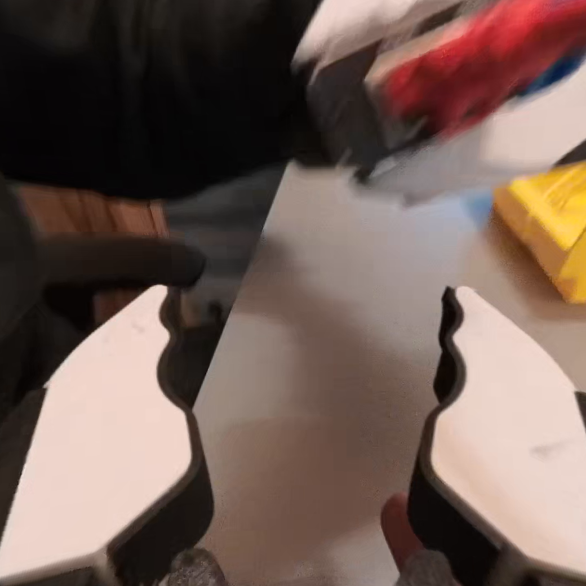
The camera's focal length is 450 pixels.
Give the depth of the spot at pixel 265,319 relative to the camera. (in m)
0.339 meters.

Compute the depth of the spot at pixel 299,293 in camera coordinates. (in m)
0.362 meters.

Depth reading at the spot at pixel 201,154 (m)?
0.325 meters.

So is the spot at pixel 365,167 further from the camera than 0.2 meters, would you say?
No.

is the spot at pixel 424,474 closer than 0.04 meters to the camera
No.

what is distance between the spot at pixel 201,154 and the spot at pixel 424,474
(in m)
0.296 meters.

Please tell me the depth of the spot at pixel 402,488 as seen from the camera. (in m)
0.218 meters.

